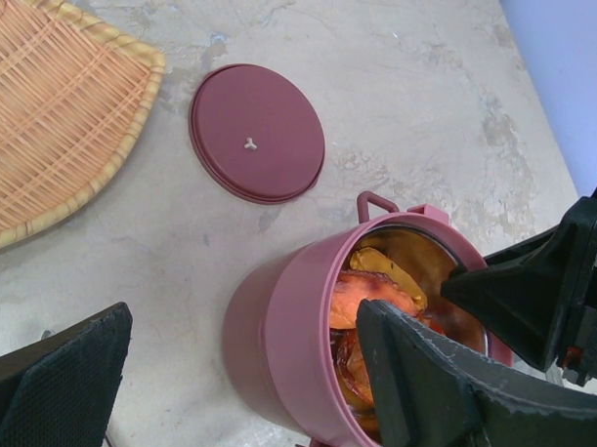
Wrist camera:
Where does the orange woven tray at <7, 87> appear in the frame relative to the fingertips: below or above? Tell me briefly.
In the frame, the orange woven tray at <7, 87> is above the fingertips.
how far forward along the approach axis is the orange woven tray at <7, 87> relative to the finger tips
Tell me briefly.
About 20.6 cm along the axis.
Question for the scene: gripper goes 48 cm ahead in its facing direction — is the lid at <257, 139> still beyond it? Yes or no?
no
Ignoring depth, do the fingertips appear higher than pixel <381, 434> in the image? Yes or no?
Yes.
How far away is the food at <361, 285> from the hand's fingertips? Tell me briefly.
My estimate: 13.5 cm.
